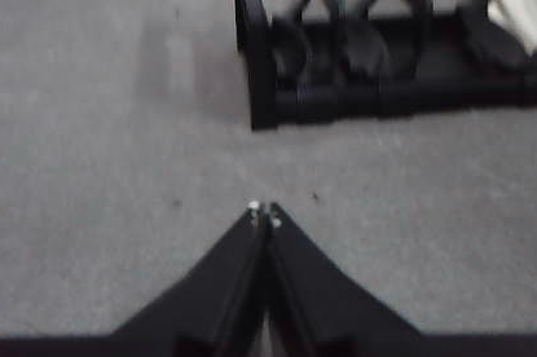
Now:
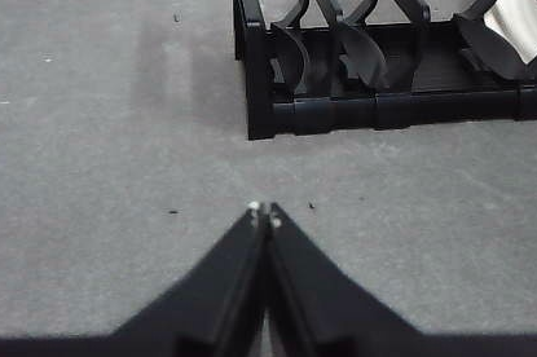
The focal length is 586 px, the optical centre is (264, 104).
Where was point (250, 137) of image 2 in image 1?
[253, 128]
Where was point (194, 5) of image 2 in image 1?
[196, 0]
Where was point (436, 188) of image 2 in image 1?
[441, 177]
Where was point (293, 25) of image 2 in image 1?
[295, 17]
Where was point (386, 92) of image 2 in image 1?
[389, 82]
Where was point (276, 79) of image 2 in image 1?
[278, 70]
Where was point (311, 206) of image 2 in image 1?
[315, 196]
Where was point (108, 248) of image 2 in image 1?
[112, 240]
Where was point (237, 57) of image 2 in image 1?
[239, 50]
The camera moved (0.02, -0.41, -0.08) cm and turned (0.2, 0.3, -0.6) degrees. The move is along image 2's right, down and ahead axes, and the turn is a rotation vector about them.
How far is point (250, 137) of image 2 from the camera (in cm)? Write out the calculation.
Match in image 1: (253, 128)
Lens distortion: small
With the camera's turn undone = (253, 128) rotated by (-0.2, -0.3, 0.6) degrees = (250, 130)
Parallax in y = 130 - 137 = -7 px, too small to triangulate
Estimated depth ≈ 36.1 cm
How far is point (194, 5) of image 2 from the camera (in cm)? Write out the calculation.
Match in image 1: (196, 0)
Lens distortion: small
With the camera's turn undone = (196, 0) rotated by (-0.2, -0.3, 0.6) degrees = (194, 1)
Parallax in y = 1 - 5 = -4 px, too small to triangulate
Estimated depth ≈ 52.8 cm
